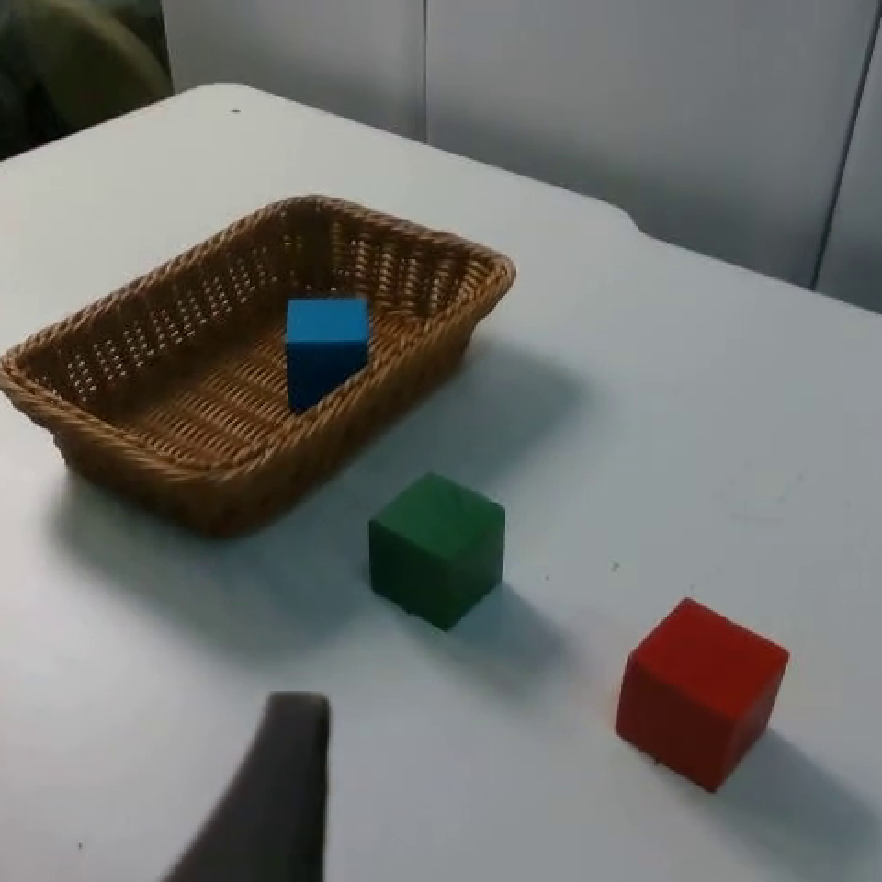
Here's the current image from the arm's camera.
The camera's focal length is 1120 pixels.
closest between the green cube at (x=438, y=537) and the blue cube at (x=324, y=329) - the green cube
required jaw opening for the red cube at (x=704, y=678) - 68 millimeters
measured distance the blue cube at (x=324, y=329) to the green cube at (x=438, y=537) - 182 millimeters
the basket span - 299 millimeters
